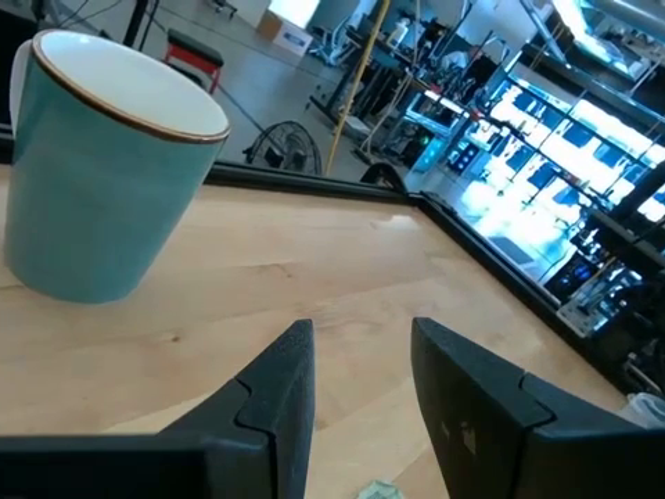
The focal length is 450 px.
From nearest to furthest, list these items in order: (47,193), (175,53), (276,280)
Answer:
(47,193), (276,280), (175,53)

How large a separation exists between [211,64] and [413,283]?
9.808 ft

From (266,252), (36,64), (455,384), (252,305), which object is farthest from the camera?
(266,252)

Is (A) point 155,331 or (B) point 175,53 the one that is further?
(B) point 175,53

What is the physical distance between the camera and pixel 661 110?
12.790 feet

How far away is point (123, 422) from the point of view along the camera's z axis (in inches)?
8.26

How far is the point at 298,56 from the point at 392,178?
14.436 feet

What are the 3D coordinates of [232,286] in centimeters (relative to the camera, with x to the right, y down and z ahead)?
(-7.7, 2.8, 33.9)

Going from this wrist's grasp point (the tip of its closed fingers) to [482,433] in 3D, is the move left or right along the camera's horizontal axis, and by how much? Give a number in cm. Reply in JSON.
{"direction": "right", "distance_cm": 1.7}

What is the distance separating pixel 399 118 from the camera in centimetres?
408.0

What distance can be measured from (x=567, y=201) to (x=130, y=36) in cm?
357.4

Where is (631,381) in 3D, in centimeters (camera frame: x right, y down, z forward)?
(42.5, 18.9, 64.5)

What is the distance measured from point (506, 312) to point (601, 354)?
0.16m

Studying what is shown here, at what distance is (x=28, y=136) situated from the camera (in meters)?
0.20

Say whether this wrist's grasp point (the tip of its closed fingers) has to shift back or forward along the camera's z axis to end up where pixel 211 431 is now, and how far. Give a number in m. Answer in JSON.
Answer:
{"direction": "back", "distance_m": 0.053}

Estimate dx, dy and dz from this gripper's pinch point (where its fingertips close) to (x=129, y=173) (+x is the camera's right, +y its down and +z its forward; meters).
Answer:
(-0.100, -0.055, 0.095)

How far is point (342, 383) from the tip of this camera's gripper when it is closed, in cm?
22.5

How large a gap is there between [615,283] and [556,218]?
11.871 feet

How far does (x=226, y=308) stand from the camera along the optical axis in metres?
0.32

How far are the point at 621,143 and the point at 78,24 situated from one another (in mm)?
4184

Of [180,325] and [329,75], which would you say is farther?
[329,75]

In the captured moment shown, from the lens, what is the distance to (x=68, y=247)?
0.22 metres

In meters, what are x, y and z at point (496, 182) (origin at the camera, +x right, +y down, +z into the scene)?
(1.506, -0.617, 4.175)

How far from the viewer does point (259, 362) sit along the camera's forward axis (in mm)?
80

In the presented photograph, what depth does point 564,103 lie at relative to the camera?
4.12m

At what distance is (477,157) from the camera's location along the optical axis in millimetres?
4198

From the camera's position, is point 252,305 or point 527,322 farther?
point 527,322
